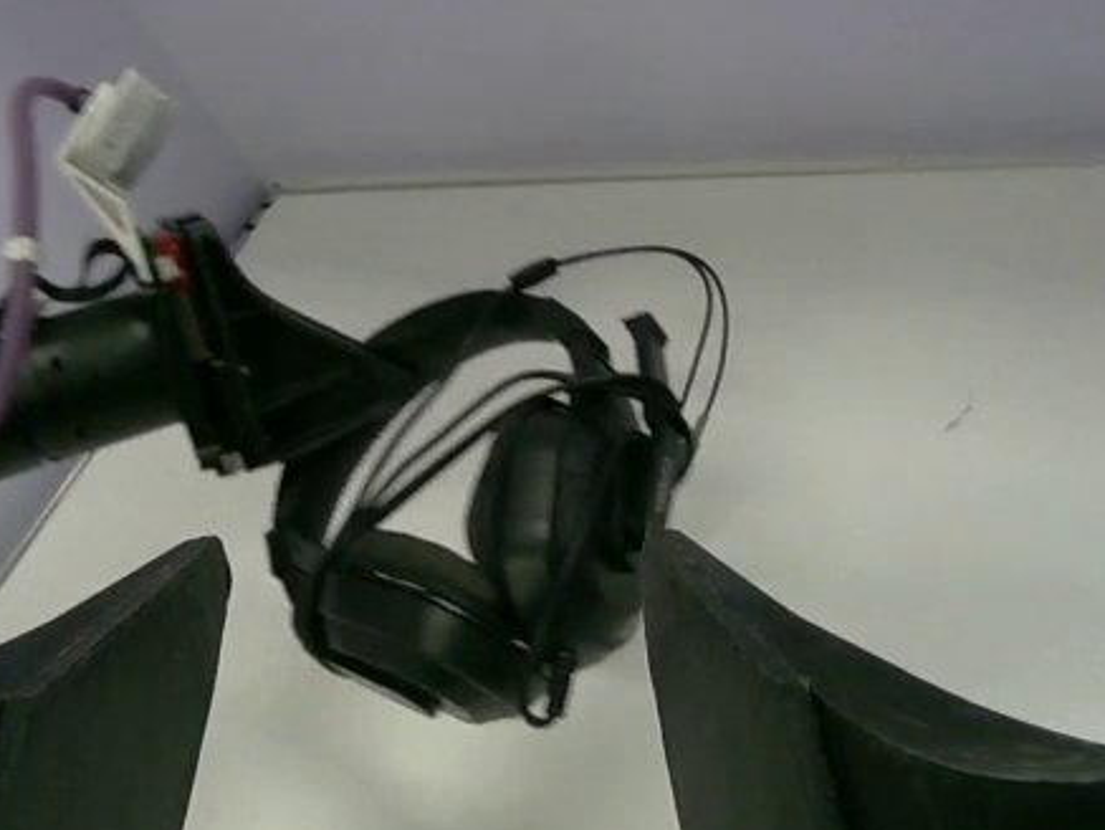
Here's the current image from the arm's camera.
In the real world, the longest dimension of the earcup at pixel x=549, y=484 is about 8 centimeters.
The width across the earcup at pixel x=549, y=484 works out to 5 centimeters.
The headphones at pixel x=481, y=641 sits 31 centimeters from the camera.
